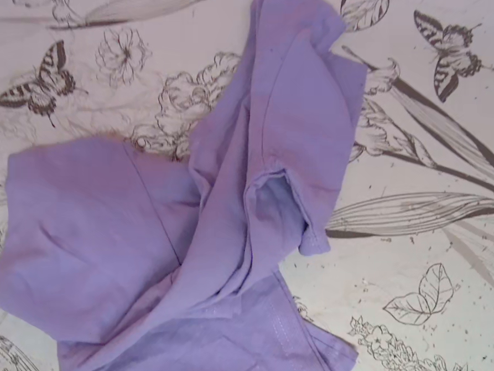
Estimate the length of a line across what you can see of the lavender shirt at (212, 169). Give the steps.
Real span ≈ 30.1 cm
Endpoints: (9, 163), (343, 173)
Span in the image = √((343 − 9)² + (173 − 163)²) = 334 px
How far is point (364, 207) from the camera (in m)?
0.34
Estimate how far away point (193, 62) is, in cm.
37.7
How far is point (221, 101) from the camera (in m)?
0.36
